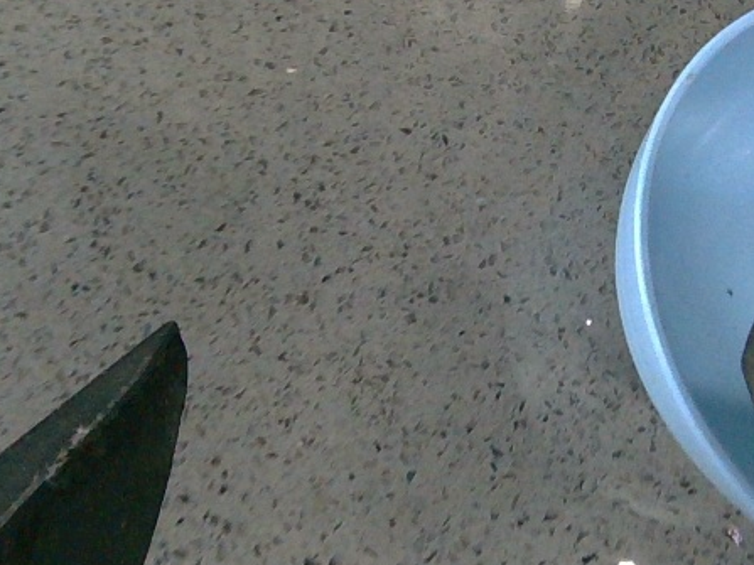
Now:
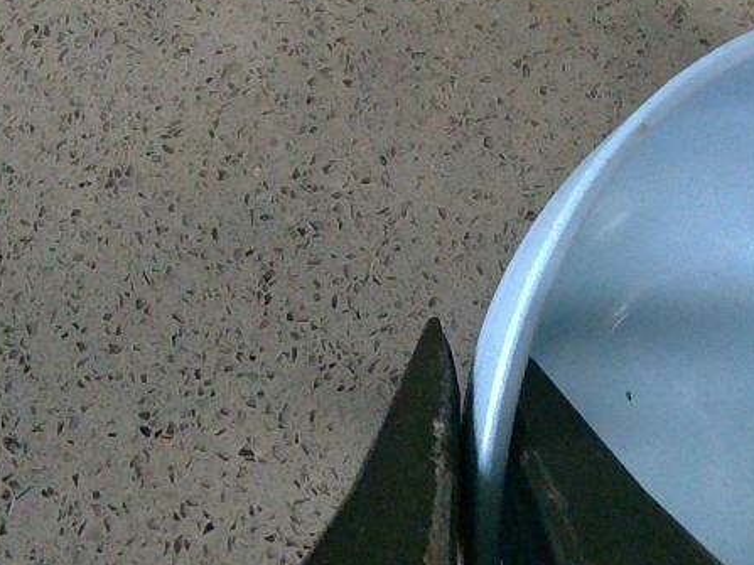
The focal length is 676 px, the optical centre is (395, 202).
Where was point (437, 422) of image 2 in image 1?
on the gripper
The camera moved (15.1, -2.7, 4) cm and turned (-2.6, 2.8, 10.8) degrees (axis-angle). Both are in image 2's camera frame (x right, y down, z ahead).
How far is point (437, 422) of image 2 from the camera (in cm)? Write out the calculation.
In image 1: it moves with the camera, so can't triangulate
Depth by eye: about 7.5 cm
